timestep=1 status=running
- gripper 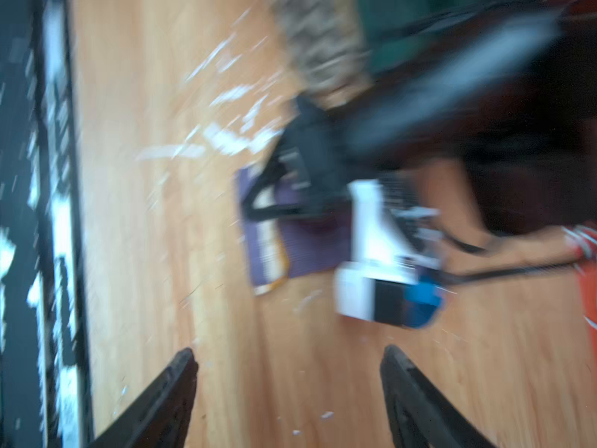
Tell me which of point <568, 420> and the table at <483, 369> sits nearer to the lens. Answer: The table at <483, 369>.
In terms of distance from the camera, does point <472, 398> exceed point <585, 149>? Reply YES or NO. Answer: YES.
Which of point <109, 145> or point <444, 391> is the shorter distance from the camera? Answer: Point <109, 145>.
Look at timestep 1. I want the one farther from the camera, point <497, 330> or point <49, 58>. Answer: Point <497, 330>.
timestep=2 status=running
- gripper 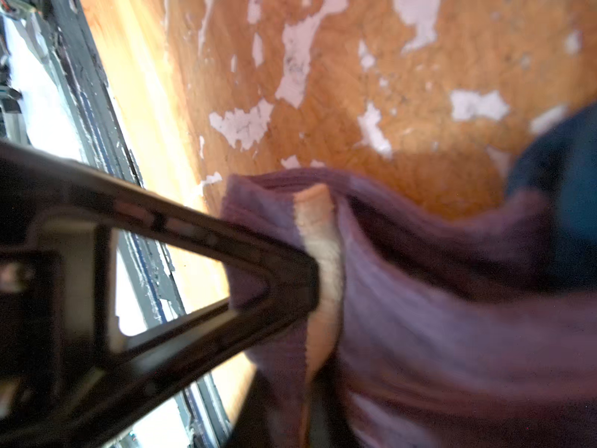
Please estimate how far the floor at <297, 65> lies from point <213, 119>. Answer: 4.9 cm.
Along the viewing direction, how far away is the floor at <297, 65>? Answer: 7.7 cm.
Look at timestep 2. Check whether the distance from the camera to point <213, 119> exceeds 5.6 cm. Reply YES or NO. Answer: YES.
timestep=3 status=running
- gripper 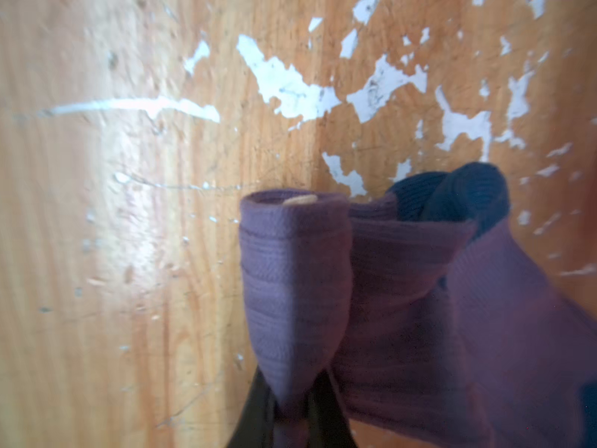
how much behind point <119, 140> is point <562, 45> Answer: 2.4 cm.
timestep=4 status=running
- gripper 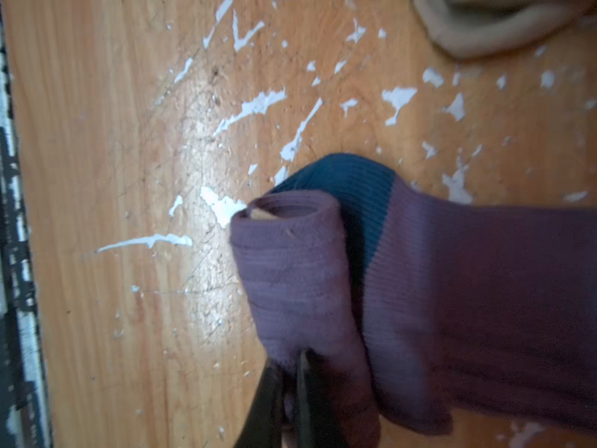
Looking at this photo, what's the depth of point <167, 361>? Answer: 12.6 cm.
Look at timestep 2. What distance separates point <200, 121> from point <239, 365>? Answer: 12.7 cm.
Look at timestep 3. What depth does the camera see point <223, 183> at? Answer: 9.0 cm.
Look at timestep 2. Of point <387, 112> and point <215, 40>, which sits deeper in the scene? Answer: Point <215, 40>.
